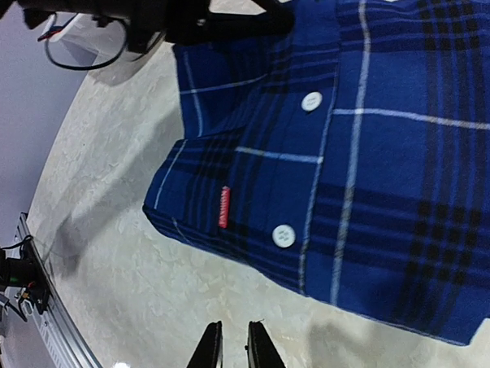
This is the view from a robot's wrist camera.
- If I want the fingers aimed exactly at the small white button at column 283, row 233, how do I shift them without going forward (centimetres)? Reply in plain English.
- The planar move that aligns the end effector with the small white button at column 283, row 233 is 2.8 centimetres right and 0.2 centimetres up.
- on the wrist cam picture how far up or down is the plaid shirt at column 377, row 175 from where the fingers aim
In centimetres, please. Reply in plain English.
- Looking through the wrist camera, the vertical separation between the gripper's forward line and the plaid shirt is 4.2 centimetres up.
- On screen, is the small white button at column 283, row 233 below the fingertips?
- No.
